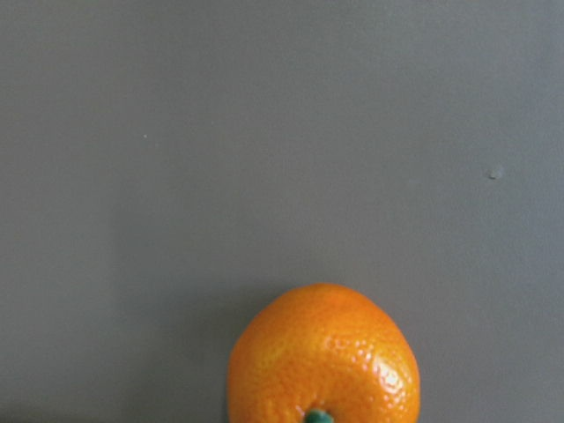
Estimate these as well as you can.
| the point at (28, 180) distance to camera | 19 centimetres |
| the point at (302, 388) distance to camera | 13 centimetres |
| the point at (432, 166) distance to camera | 18 centimetres |
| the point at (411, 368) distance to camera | 14 centimetres |
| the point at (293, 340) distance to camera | 14 centimetres |
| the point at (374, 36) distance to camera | 18 centimetres |
